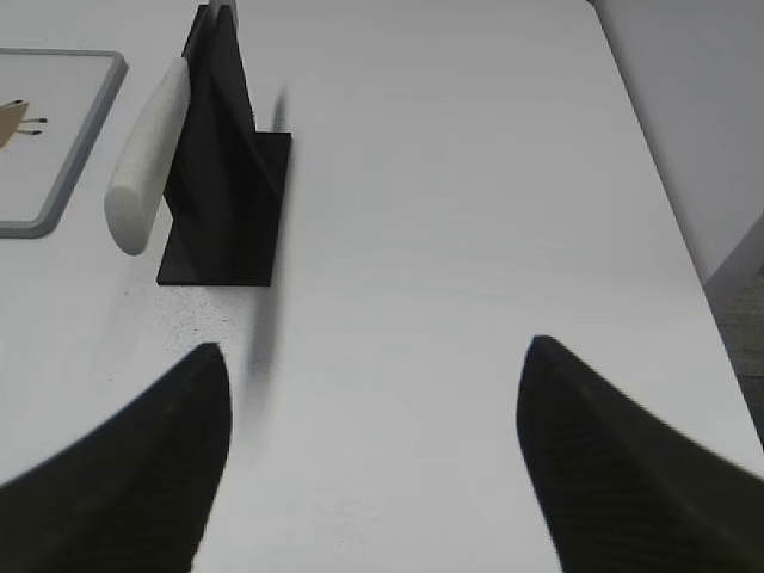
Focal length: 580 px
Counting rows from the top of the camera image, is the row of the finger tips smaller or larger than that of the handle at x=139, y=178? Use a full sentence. The row number is larger for the finger tips.
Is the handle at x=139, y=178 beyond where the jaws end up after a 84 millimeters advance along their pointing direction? Yep.
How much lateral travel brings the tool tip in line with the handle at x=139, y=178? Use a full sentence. The side offset from the fingertips to the handle at x=139, y=178 works out to 103 millimeters left.
